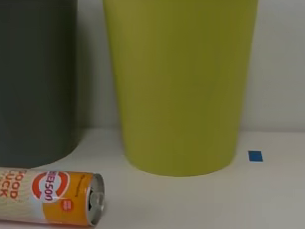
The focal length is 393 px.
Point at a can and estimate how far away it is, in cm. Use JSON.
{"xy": [32, 196], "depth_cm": 37.2}
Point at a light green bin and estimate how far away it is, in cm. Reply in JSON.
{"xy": [184, 74], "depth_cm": 44.7}
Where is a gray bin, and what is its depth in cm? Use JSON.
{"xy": [13, 70], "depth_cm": 46.4}
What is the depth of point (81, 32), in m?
0.609
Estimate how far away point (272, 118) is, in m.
0.657
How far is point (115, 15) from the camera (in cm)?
44.4
